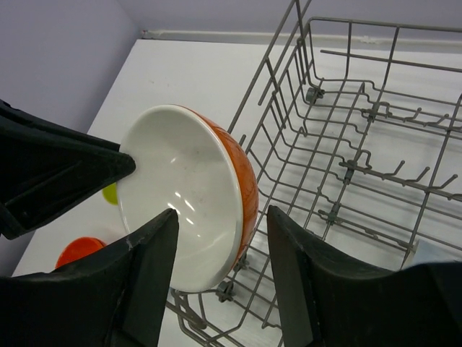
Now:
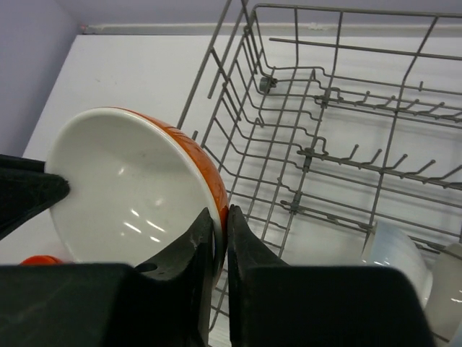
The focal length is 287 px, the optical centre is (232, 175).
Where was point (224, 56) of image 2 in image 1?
[277, 66]
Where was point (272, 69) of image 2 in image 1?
[320, 80]
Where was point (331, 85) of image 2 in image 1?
[380, 100]
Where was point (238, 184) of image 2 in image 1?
[277, 190]
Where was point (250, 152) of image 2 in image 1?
[292, 160]
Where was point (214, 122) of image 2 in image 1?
[261, 128]
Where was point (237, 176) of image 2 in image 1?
[276, 182]
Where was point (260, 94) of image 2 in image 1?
[307, 104]
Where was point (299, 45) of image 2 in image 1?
[351, 58]
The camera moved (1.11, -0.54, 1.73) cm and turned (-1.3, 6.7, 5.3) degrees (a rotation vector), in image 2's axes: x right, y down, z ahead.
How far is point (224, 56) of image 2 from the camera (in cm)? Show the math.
In image 1: (277, 66)
Lens distortion: small
Corrected for the turn = (277, 66) rotated by (1.3, -6.7, -5.3) degrees = (233, 57)
Disparity in x = 233 - 224 = 9 px, too small to triangulate
Depth ≈ 33.7 cm
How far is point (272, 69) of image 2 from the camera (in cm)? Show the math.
In image 1: (320, 80)
Lens distortion: small
Corrected for the turn = (320, 80) rotated by (1.3, -6.7, -5.3) degrees = (276, 69)
Disparity in x = 276 - 272 = 4 px, too small to triangulate
Depth ≈ 54.8 cm
